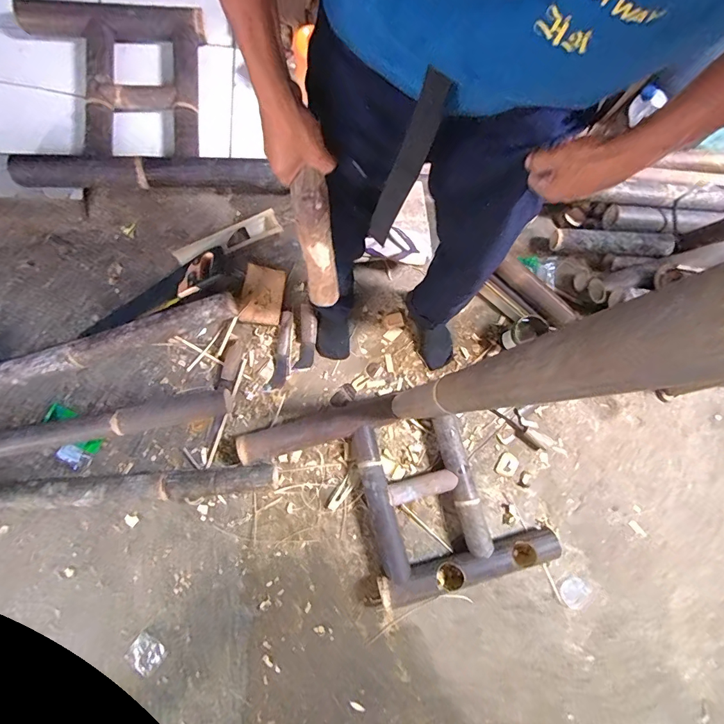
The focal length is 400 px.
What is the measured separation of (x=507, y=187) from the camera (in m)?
0.590

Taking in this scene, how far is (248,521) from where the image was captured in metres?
1.071

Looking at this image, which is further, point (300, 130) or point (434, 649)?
point (434, 649)

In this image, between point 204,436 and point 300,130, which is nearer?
point 300,130

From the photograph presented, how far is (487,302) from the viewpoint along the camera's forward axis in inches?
49.98

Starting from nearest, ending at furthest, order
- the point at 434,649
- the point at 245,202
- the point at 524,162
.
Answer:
1. the point at 524,162
2. the point at 434,649
3. the point at 245,202

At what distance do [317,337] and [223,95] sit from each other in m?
0.811

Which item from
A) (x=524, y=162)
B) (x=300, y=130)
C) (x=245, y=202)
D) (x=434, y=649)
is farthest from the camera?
(x=245, y=202)

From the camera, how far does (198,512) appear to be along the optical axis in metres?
1.046

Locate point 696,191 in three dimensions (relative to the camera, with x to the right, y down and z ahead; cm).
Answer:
(98.0, -50.0, 117.8)

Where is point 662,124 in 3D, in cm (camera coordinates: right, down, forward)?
(29.3, -23.1, 39.1)

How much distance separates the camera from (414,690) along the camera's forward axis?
1.025m

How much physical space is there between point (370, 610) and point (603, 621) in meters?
0.655

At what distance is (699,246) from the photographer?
116.4cm

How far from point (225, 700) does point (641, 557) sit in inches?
47.22

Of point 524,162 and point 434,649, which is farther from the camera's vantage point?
point 434,649

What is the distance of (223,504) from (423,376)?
0.658 meters

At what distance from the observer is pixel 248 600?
103.5 cm

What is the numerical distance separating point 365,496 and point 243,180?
0.943 meters

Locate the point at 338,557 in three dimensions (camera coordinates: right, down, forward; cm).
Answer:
(-6.3, 52.6, 108.4)

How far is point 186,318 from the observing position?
3.426 ft

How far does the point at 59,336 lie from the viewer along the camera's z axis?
3.526 ft

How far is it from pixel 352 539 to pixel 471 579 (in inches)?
12.74
